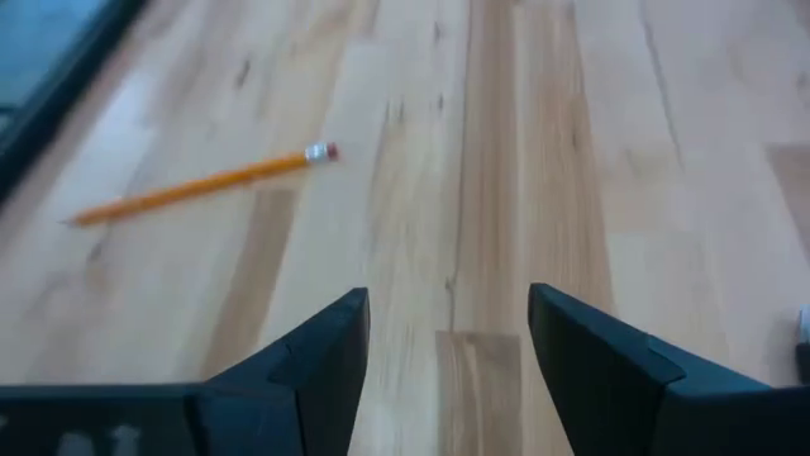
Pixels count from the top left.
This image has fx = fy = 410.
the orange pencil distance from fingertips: 21.9 cm
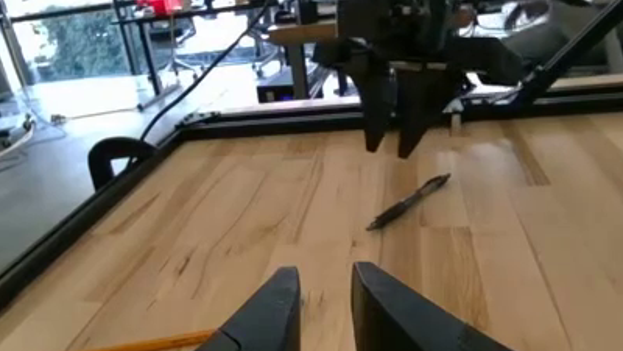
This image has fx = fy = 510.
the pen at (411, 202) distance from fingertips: 41.9 cm
